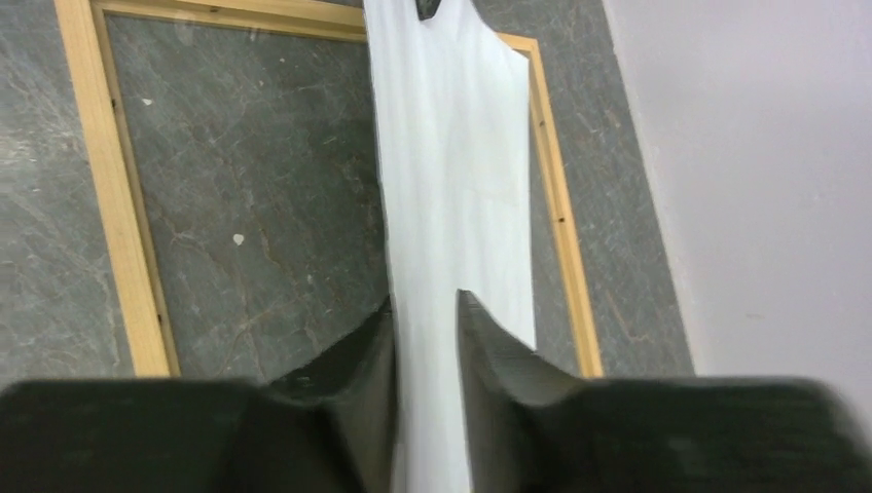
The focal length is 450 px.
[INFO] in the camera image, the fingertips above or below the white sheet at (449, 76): Below
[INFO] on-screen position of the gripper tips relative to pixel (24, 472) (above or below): Above
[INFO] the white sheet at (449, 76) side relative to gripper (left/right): Right
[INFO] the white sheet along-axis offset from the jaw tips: 26.6 centimetres
